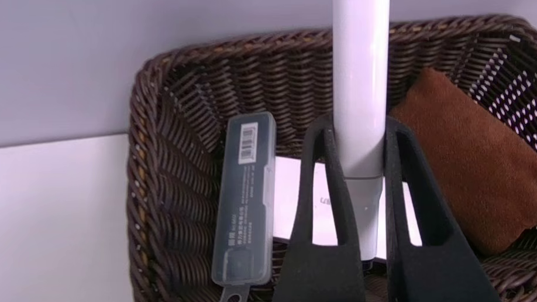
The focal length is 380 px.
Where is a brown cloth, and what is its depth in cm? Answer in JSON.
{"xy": [475, 163], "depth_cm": 25.6}
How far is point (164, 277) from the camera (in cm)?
18.1
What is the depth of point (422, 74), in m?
0.284
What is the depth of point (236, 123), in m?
0.284
